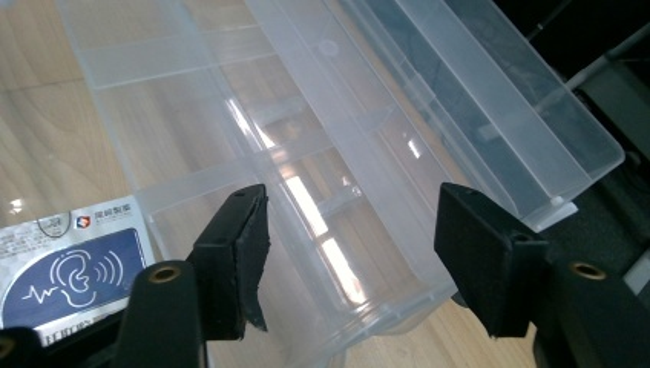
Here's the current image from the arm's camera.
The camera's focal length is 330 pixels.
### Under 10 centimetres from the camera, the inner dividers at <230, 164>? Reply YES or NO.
NO.

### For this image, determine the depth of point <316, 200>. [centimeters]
In this image, the depth of point <316, 200> is roughly 30.7 centimetres.

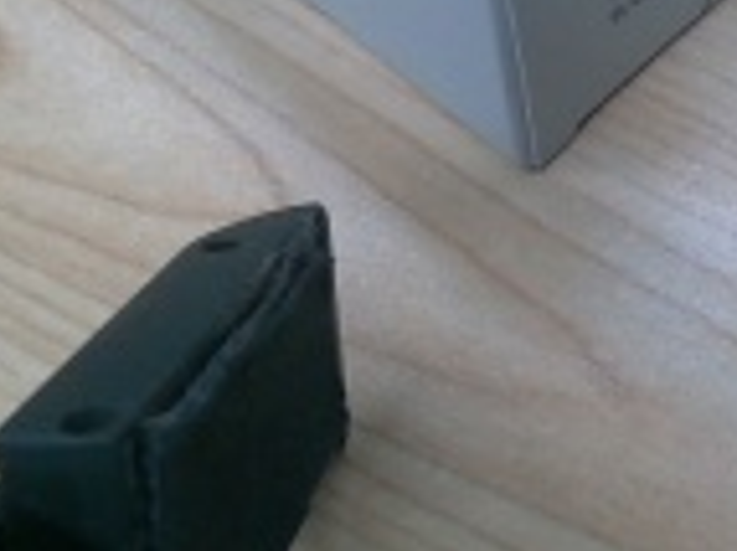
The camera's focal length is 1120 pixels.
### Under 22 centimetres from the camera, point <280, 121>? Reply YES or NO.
YES.

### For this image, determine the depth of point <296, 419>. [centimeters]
In this image, the depth of point <296, 419> is roughly 8.4 centimetres.

